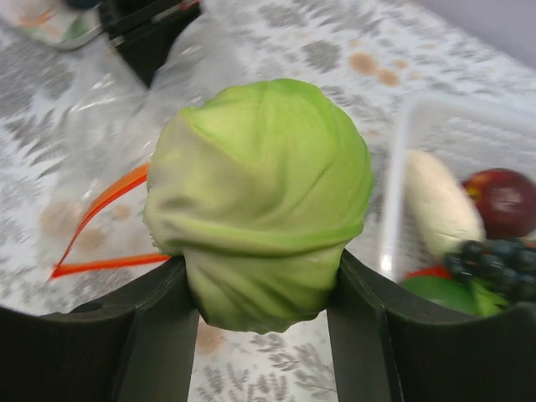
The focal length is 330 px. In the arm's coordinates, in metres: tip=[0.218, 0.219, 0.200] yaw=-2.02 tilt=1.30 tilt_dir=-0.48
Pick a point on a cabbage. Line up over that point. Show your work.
Cabbage: at (261, 179)
Spot straight below the gripper: (265, 247)
Error right in the image ~ -0.006 m
Error up in the image ~ 0.003 m
Image right, in the arm's axes = (cos(yaw), sin(yaw)) = (cos(-2.02), sin(-2.02)) = (-0.434, -0.901)
Image up, in the arm's axes = (-sin(yaw), cos(yaw)) = (0.901, -0.434)
Move = error right * image right + error up * image up = -0.006 * (-0.434, -0.901) + 0.003 * (0.901, -0.434) = (0.005, 0.004) m
New position = tip + move = (0.218, 0.219) + (0.005, 0.004) = (0.223, 0.223) m
Distance to move = sqrt(0.005**2 + 0.004**2) = 0.006 m
Already lined up (within 0.02 m)? 0.006 < 0.02, so yes
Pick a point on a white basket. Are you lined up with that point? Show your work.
White basket: at (475, 134)
Spot straight below the gripper: (265, 247)
Error right in the image ~ 0.225 m
Error up in the image ~ 0.158 m
Image right, in the arm's axes = (cos(yaw), sin(yaw)) = (cos(-2.02), sin(-2.02)) = (-0.434, -0.901)
Image up, in the arm's axes = (-sin(yaw), cos(yaw)) = (0.901, -0.434)
Move = error right * image right + error up * image up = 0.225 * (-0.434, -0.901) + 0.158 * (0.901, -0.434) = (0.045, -0.271) m
New position = tip + move = (0.218, 0.219) + (0.045, -0.271) = (0.263, -0.052) m
Distance to move = sqrt(0.045**2 + (-0.271)**2) = 0.275 m
Lined up (within 0.02 m)? 0.275 >= 0.02, so no
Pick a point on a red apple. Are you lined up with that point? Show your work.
Red apple: at (503, 193)
Spot straight below the gripper: (265, 247)
Error right in the image ~ 0.242 m
Error up in the image ~ 0.095 m
Image right, in the arm's axes = (cos(yaw), sin(yaw)) = (cos(-2.02), sin(-2.02)) = (-0.434, -0.901)
Image up, in the arm's axes = (-sin(yaw), cos(yaw)) = (0.901, -0.434)
Move = error right * image right + error up * image up = 0.242 * (-0.434, -0.901) + 0.095 * (0.901, -0.434) = (-0.019, -0.259) m
New position = tip + move = (0.218, 0.219) + (-0.019, -0.259) = (0.199, -0.040) m
Distance to move = sqrt((-0.019)**2 + (-0.259)**2) = 0.260 m
Lined up (within 0.02 m)? 0.260 >= 0.02, so no
